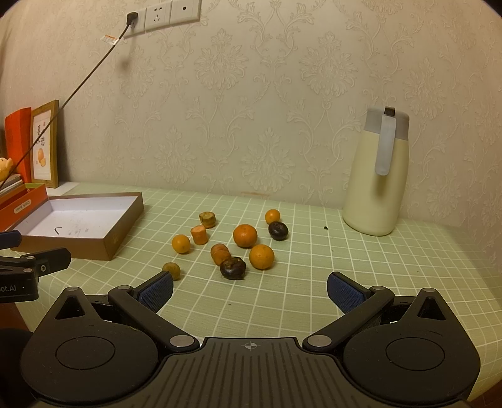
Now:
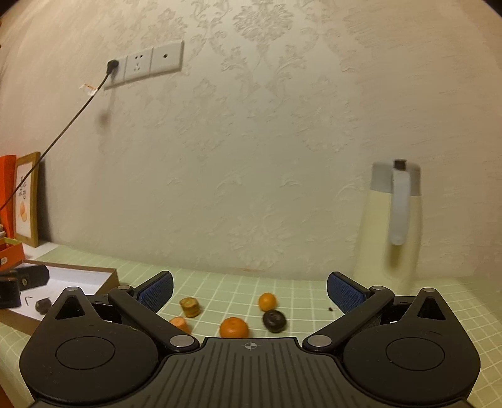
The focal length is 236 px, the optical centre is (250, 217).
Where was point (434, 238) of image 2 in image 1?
[423, 183]
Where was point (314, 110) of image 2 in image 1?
[319, 60]
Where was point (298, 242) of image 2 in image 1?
[301, 171]
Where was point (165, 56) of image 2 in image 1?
[184, 8]
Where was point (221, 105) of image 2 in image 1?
[236, 52]
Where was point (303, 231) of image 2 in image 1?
[306, 161]
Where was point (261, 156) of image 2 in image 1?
[271, 96]
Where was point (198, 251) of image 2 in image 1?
[212, 177]
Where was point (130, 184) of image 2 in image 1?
[152, 120]
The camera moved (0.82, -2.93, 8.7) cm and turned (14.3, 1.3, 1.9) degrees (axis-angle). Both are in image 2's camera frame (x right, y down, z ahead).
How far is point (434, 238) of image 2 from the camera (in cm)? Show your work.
Match in image 1: (423, 183)
Lens distortion: too large to triangulate
Depth ≈ 45.9 cm
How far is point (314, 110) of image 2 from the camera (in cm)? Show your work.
Match in image 1: (319, 60)
Lens distortion: too large to triangulate
Depth ≈ 45.8 cm
